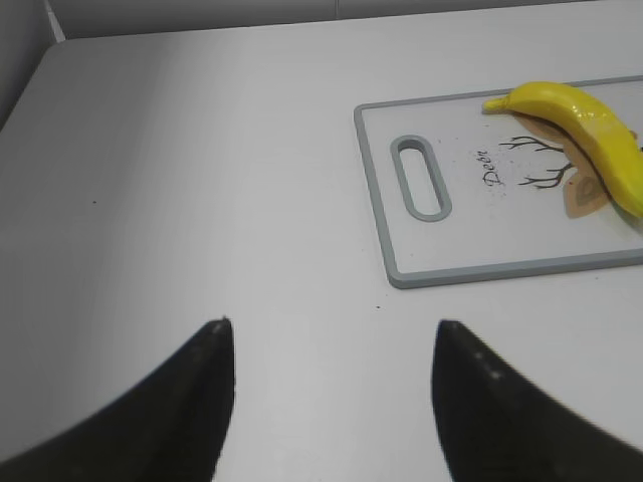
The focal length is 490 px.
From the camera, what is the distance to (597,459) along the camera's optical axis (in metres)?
0.066

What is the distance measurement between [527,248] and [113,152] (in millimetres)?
409

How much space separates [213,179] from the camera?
0.479 metres

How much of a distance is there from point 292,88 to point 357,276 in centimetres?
26.7

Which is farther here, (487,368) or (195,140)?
(195,140)

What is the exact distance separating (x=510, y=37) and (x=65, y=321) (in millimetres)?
568

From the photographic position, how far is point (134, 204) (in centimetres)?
46.4

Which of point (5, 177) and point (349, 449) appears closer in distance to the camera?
point (349, 449)

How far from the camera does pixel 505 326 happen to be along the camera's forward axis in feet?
1.195

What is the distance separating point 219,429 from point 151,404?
3.2 centimetres

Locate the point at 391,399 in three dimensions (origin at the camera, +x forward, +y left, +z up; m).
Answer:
(0.336, -0.045, -0.117)

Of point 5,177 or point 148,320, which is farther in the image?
point 5,177

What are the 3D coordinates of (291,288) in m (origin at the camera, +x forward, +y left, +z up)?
(0.395, 0.026, -0.050)

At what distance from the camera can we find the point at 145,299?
39.7 cm

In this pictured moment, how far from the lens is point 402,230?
1.373ft

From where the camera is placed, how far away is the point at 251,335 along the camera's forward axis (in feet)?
1.218

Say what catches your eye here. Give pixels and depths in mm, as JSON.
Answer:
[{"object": "banana", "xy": [588, 131], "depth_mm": 442}]

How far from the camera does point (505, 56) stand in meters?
0.580
